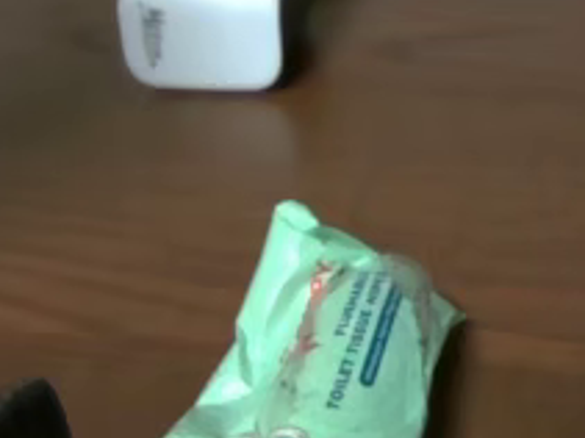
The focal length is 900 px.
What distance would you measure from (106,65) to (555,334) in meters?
0.324

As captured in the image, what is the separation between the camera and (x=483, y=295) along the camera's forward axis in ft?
1.133

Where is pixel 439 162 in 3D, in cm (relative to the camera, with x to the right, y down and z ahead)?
(6.9, -2.6, 42.0)

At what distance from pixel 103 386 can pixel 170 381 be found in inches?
0.89

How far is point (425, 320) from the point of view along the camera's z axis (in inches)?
11.73

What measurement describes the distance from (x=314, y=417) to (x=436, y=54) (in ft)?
0.957

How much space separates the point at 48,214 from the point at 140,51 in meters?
0.113

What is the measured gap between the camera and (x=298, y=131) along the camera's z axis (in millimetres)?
458

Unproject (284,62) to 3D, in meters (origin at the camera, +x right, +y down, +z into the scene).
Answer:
(-0.003, -0.084, 0.489)

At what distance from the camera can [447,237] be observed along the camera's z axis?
0.376 metres

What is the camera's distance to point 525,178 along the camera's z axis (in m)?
0.399

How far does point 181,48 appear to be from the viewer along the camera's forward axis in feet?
1.615

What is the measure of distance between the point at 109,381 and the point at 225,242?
7.9 cm

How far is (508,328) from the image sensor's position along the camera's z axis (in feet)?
1.077

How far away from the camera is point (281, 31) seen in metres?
0.475

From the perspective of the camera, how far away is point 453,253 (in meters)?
0.367

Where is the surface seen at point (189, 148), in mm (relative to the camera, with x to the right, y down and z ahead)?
(-47, -35, 460)

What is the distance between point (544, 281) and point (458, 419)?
0.073 metres
